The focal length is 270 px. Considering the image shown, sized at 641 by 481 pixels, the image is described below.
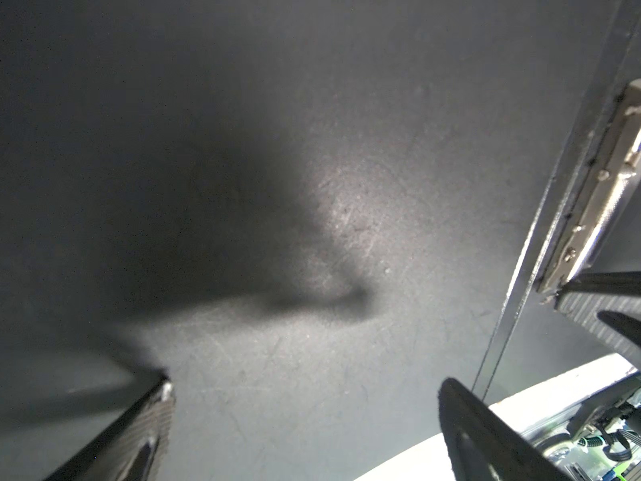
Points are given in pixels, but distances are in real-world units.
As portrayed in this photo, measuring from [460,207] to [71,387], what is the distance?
137 millimetres

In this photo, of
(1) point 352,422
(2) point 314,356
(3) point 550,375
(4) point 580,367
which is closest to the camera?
(2) point 314,356

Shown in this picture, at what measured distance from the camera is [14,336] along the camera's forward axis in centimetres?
6.4

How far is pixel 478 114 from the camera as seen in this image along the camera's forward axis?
0.285ft

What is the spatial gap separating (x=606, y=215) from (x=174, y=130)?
7.53 inches

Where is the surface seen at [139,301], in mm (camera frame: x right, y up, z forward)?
(-50, -16, 72)

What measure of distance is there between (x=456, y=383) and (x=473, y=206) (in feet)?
0.192

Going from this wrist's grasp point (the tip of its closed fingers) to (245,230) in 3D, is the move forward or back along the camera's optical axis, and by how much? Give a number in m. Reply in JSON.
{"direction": "back", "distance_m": 0.019}

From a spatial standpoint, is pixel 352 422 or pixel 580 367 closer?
pixel 352 422

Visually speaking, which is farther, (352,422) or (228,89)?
(352,422)

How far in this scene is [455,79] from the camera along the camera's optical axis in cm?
7.9

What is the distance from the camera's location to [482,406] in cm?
8.2

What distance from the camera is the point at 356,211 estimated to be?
8.5cm

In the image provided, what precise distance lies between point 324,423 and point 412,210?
0.107m

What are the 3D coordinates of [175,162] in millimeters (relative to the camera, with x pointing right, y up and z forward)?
(-34, 17, 61)

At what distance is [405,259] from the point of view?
10.3cm

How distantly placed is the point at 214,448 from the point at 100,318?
0.250ft

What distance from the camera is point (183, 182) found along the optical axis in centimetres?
6.4

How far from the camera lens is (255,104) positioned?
0.204ft

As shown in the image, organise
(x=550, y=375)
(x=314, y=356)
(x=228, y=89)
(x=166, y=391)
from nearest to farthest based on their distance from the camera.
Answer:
(x=228, y=89) → (x=166, y=391) → (x=314, y=356) → (x=550, y=375)

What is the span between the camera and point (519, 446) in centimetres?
6.8

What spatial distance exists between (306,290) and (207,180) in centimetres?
4.6

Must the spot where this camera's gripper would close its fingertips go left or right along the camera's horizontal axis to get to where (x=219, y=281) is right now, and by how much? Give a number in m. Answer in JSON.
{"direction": "left", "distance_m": 0.024}

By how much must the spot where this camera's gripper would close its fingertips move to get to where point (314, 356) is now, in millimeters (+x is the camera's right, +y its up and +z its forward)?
(3, 8, 14)

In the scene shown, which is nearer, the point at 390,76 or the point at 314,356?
the point at 390,76

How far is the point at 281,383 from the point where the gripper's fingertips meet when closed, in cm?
1.8

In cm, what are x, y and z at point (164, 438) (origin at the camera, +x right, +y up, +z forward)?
(-5.2, -6.1, 8.6)
